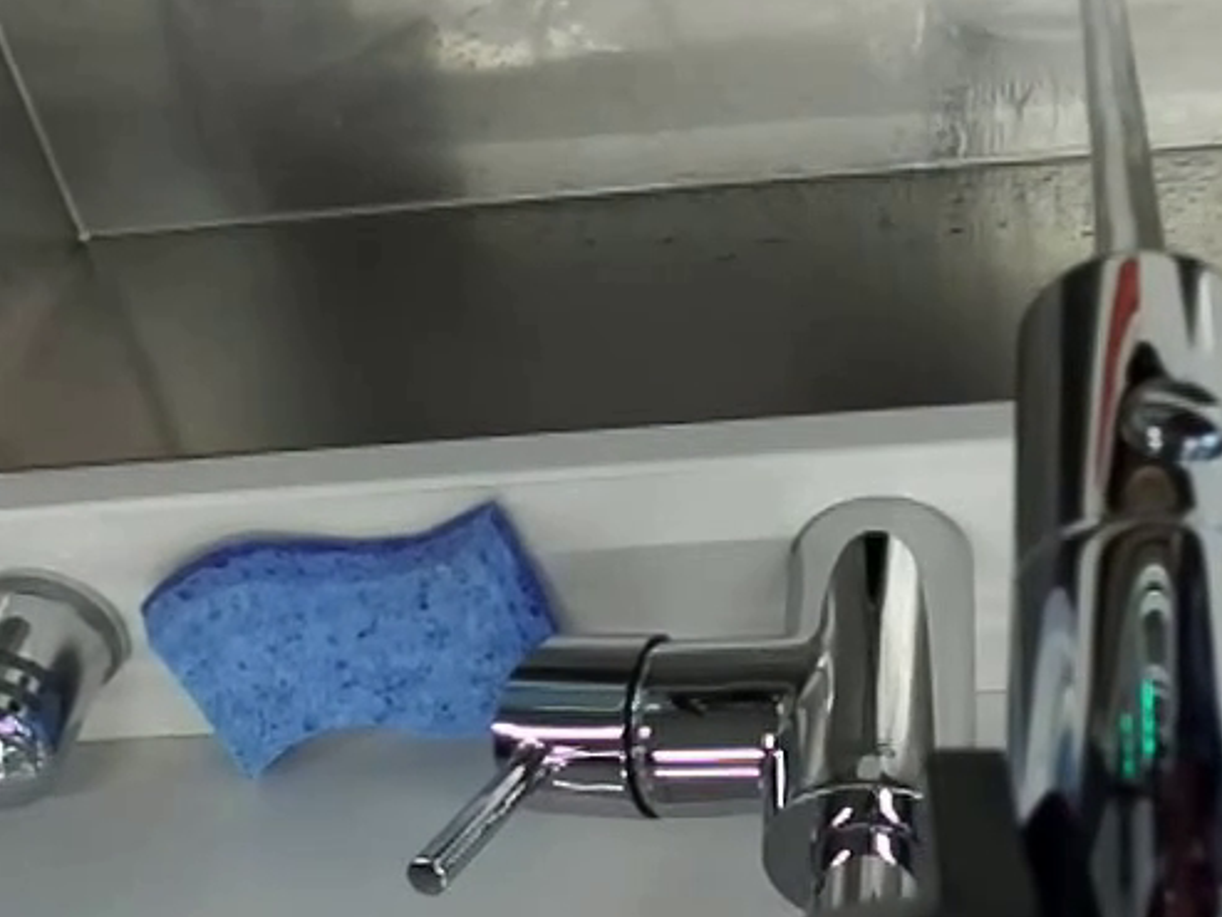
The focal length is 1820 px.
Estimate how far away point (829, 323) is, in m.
0.58
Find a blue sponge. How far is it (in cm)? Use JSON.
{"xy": [318, 633], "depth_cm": 52.2}
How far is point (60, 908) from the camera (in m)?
0.53
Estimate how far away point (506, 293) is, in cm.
61.0
